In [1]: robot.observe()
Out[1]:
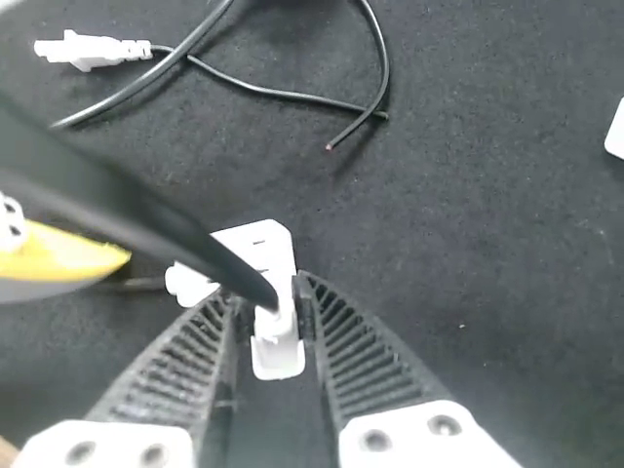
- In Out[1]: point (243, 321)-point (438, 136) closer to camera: Point (243, 321).
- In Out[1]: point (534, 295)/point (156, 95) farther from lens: Point (156, 95).
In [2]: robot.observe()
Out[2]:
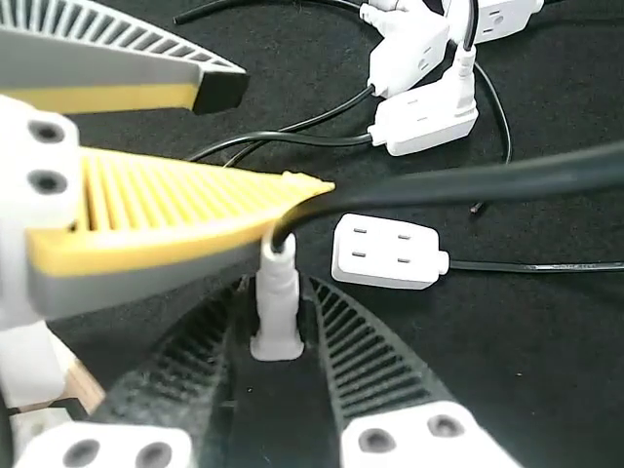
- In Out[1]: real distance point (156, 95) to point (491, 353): 7.8 in.
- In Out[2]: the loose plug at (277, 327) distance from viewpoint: 4.9 in.
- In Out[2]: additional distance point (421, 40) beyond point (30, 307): 6.6 in.
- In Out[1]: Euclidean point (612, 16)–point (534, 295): 5.7 in.
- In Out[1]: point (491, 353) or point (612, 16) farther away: Point (612, 16).
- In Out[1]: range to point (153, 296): 7.9 in.
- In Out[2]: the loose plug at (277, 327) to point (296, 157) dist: 5.7 in.
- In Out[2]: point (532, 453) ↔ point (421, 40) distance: 8.3 in.
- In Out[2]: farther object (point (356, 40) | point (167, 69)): Point (356, 40).
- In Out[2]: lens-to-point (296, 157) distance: 9.9 in.
